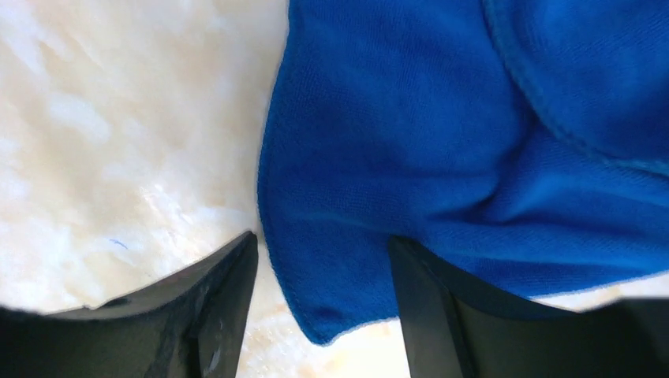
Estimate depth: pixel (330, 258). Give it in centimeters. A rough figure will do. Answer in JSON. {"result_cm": 15}
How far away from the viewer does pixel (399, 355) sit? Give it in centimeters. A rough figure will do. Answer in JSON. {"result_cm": 17}
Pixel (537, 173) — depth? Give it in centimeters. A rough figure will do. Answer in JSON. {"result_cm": 13}
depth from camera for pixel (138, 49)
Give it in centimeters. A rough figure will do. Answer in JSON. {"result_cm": 13}
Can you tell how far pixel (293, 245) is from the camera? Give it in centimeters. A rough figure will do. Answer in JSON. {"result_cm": 15}
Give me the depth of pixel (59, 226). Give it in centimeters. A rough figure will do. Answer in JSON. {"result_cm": 15}
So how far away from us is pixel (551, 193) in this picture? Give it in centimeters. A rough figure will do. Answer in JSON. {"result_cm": 13}
